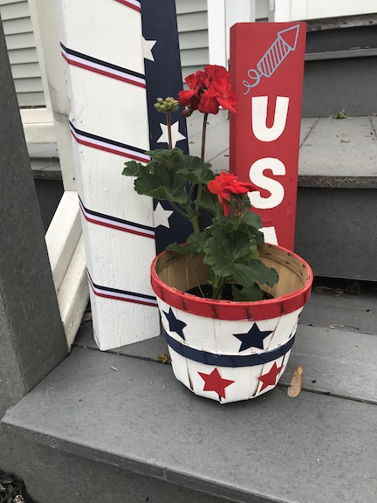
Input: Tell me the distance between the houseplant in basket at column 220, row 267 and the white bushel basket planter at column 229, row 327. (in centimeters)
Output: Roughly 10.1cm in a straight line.
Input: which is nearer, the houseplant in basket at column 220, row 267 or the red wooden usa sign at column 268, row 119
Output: The houseplant in basket is nearer the lens.
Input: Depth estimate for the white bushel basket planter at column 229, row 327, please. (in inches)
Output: 45.9in, roughly.
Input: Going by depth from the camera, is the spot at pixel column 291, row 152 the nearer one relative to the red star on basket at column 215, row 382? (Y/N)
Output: N
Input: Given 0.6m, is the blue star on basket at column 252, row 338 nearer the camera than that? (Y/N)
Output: N
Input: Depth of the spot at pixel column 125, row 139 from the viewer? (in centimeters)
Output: 132.6cm.
